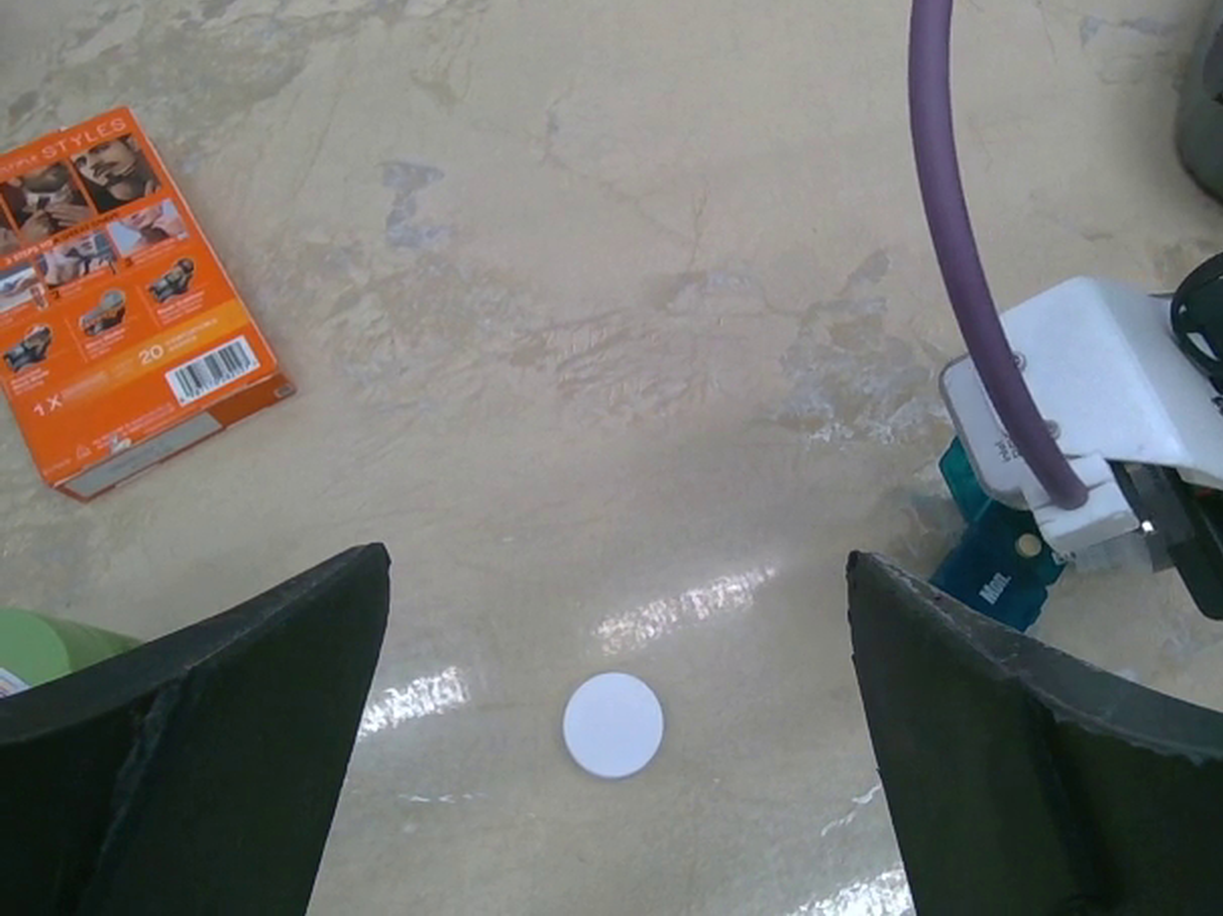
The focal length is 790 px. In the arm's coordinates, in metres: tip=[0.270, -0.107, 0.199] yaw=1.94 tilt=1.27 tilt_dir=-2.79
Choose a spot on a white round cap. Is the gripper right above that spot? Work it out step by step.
White round cap: at (612, 713)
Going straight down, the gripper lands at: (617, 688)
Error right in the image ≈ -0.001 m
Error up in the image ≈ -0.009 m
Image right, in the arm's axes = (cos(yaw), sin(yaw)) = (cos(1.94), sin(1.94)) = (-0.361, 0.933)
Image up, in the arm's axes = (-sin(yaw), cos(yaw)) = (-0.933, -0.361)
Move = error right × image right + error up × image up = -0.001 × (-0.361, 0.933) + (-0.009) × (-0.933, -0.361) = (0.009, 0.002) m
Target = tip + move = (0.270, -0.107) + (0.009, 0.002) = (0.279, -0.105) m
Length of the move = √(0.009² + 0.002²) = 0.009 m
Lined up (within 0.02 m)? 0.009 < 0.02, so yes
